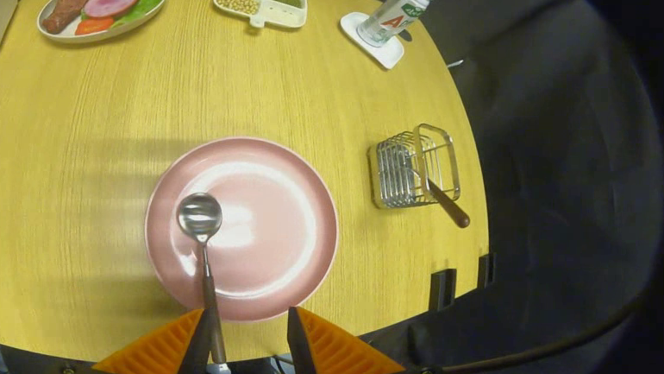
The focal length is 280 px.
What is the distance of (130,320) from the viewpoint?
18.6 cm

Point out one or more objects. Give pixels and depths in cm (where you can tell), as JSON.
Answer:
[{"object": "pink plate", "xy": [293, 227], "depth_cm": 30.0}, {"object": "brown-handled utensil", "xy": [446, 203], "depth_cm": 27.7}, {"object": "bottle", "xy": [398, 13], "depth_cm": 38.9}, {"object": "wire cutlery holder", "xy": [398, 171]}, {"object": "metal spoon", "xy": [200, 218], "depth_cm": 23.8}]

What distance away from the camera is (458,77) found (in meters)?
0.86

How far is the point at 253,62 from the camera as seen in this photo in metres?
0.33

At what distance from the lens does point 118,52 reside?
23.1 centimetres

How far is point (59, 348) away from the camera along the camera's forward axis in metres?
0.12

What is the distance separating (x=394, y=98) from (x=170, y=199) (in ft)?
1.37

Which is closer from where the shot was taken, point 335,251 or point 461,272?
point 335,251

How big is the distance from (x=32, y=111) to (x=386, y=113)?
0.52 meters

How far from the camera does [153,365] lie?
0.07 meters

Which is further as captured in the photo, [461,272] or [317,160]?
[461,272]

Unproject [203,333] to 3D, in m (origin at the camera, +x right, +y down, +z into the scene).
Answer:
(-0.056, 0.081, 0.104)

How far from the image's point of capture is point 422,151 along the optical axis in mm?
309

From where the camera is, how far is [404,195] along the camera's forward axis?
0.36 m

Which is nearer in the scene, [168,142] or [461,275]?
[168,142]

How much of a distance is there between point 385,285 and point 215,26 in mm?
491

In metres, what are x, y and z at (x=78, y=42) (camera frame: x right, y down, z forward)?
(-0.296, -0.224, 0.188)

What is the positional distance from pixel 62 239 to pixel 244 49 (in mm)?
355
